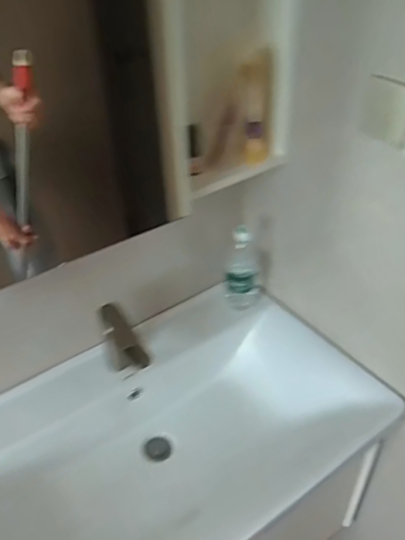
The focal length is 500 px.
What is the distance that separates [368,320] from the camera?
1.072m

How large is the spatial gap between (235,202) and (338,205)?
231mm

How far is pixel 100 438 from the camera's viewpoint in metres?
1.001

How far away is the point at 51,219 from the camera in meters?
1.719

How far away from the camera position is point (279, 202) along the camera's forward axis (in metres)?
1.046

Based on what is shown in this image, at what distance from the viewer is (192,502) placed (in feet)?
3.410

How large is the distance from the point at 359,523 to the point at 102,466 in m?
0.706

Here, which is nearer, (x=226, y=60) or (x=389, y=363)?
(x=226, y=60)

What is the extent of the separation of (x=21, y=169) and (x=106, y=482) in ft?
2.728

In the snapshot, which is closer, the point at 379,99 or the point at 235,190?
the point at 379,99

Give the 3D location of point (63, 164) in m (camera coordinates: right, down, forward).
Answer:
(-0.459, -0.350, 1.665)

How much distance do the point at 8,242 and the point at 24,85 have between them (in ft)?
1.424

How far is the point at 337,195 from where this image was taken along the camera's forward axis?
963 mm

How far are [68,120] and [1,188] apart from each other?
32.5 centimetres

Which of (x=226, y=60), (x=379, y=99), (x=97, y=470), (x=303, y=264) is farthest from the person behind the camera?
(x=303, y=264)

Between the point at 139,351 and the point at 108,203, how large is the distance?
95.7 centimetres

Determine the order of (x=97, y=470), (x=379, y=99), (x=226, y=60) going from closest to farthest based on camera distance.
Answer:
(x=379, y=99) → (x=226, y=60) → (x=97, y=470)

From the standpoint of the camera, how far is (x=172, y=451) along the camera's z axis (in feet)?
3.446

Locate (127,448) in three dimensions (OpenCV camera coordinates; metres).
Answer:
(-0.154, 0.369, 1.023)

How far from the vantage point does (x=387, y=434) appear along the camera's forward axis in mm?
1053

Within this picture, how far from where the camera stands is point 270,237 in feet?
3.612

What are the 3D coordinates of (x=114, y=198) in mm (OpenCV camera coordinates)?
(-312, -253, 1789)
